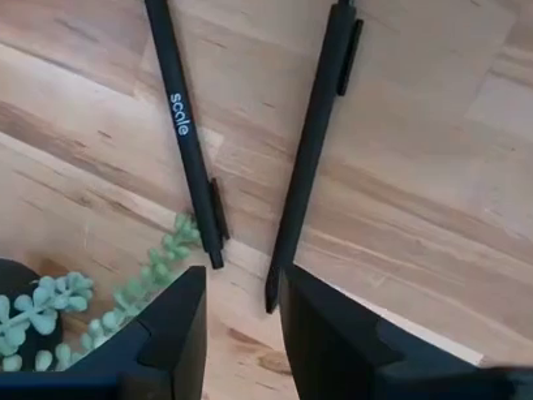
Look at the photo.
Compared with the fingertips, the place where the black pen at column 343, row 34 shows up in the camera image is higher.
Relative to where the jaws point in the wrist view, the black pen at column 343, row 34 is 6.2 centimeters up.
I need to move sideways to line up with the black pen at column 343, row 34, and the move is 4.3 centimeters to the right.
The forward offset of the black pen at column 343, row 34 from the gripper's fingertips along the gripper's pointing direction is 8.5 centimeters.
